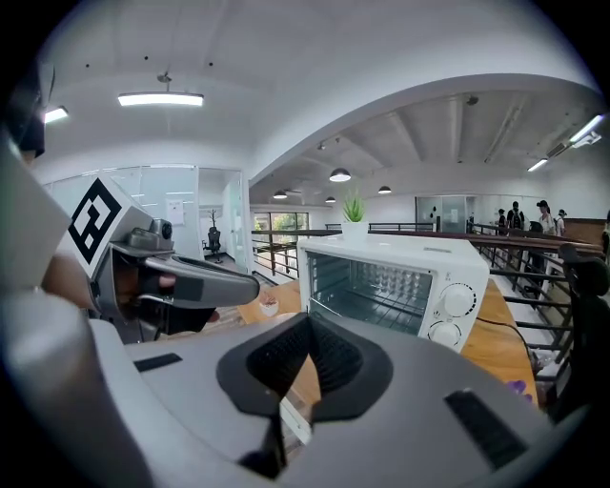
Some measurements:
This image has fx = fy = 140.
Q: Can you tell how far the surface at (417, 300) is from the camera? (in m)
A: 0.378
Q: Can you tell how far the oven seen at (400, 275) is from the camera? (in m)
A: 0.426
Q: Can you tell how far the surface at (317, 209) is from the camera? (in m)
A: 6.476
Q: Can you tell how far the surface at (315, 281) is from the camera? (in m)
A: 0.445
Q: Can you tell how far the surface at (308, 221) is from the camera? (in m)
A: 6.547
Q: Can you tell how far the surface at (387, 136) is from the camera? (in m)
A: 3.125
